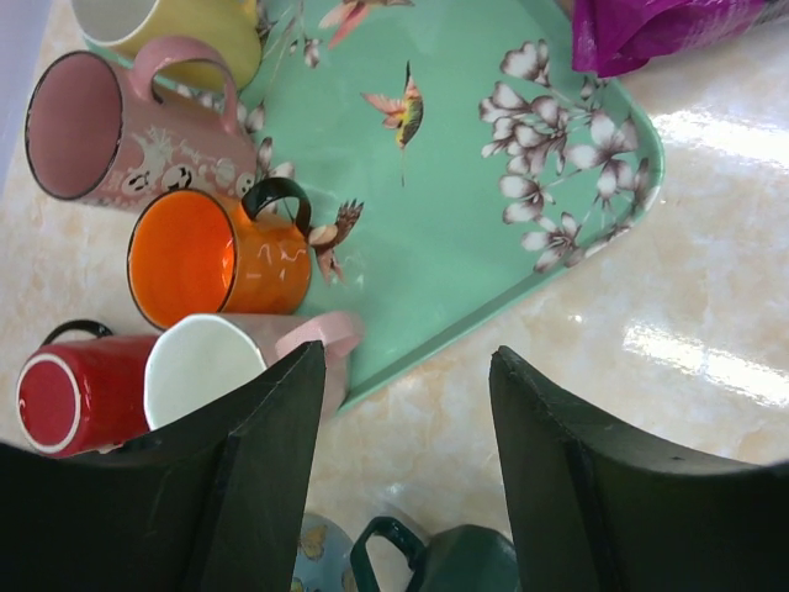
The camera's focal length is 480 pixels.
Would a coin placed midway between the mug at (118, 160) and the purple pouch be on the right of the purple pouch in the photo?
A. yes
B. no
B.
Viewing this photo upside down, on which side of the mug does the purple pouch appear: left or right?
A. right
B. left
B.
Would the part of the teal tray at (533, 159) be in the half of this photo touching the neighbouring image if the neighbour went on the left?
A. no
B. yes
A.
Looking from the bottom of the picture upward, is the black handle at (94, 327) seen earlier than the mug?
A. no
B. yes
B.
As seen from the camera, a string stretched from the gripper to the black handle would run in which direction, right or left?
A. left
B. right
A.
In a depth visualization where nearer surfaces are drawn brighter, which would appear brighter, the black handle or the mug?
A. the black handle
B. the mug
B.
